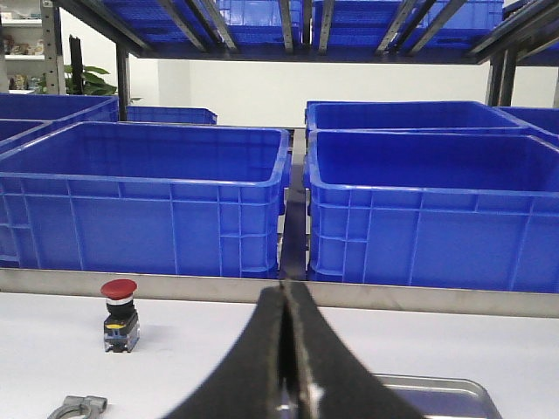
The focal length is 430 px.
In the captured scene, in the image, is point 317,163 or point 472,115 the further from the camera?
point 472,115

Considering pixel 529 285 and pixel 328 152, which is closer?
pixel 529 285

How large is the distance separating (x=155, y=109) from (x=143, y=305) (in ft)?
5.650

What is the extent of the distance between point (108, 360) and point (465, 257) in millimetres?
459

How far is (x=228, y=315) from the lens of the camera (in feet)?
1.884

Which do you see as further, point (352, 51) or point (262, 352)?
point (352, 51)

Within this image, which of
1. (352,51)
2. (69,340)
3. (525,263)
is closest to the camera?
(69,340)

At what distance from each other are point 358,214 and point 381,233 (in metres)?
0.042

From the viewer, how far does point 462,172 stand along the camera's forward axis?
2.737ft

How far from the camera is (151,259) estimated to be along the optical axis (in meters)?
0.618

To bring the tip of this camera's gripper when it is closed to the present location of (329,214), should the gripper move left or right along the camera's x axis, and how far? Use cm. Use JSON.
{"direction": "right", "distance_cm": 6.7}

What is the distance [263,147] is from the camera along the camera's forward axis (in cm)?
84.8

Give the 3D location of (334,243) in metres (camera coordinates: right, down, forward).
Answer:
(0.079, 0.059, 0.583)

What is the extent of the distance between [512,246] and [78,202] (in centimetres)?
58.0

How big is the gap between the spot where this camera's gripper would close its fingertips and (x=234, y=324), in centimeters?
46.1

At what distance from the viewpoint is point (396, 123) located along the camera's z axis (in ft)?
3.644

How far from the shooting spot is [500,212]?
546 mm

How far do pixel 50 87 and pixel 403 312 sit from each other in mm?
1611

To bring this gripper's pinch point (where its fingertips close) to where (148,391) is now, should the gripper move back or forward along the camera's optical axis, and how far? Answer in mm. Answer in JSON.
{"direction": "forward", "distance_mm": 314}

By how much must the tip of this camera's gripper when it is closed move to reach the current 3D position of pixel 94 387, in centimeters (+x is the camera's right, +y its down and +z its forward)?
(-18.5, 15.6, 31.8)

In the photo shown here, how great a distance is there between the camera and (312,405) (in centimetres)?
6.5

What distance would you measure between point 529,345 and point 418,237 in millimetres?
178

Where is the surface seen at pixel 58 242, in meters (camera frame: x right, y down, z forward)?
(-0.311, 0.061, 0.618)

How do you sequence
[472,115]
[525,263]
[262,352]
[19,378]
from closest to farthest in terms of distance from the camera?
[262,352] < [19,378] < [525,263] < [472,115]

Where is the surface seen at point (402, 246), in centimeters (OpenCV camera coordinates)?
(16.8, 6.3, 57.8)

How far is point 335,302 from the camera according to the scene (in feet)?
1.982

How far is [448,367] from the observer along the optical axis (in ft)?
1.569
